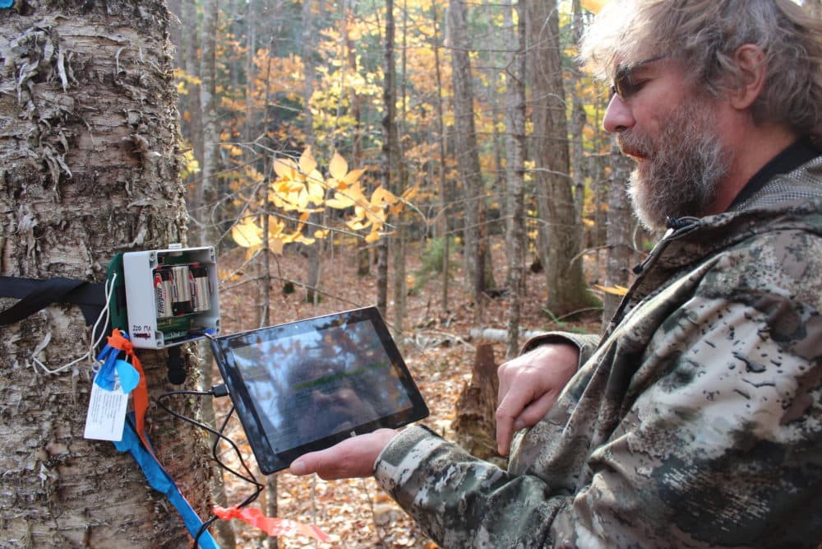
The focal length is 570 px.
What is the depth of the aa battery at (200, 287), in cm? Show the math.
Edge pixels: (198, 263), (201, 311)
True size ≈ 14.8 cm
Size in pixels = √((201 - 198)² + (311 - 263)²) = 48 px
Depth = focal length × true size / size in pixels = 570 × 14.8 / 48 = 175.8 cm
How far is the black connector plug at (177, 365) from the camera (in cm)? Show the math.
Edge pixels: (175, 346), (178, 385)
True size ≈ 11.9 cm
Size in pixels = √((178 - 175)² + (385 - 346)²) = 39 px
Depth = focal length × true size / size in pixels = 570 × 11.9 / 39 = 173.9 cm
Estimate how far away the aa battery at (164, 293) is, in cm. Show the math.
Edge pixels: (162, 268), (165, 317)
True size ≈ 13.9 cm
Size in pixels = √((165 - 162)² + (317 - 268)²) = 49 px
Depth = focal length × true size / size in pixels = 570 × 13.9 / 49 = 161.7 cm
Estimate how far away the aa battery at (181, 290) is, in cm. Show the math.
Edge pixels: (180, 266), (183, 315)
True size ≈ 14.2 cm
Size in pixels = √((183 - 180)² + (315 - 266)²) = 49 px
Depth = focal length × true size / size in pixels = 570 × 14.2 / 49 = 165.2 cm
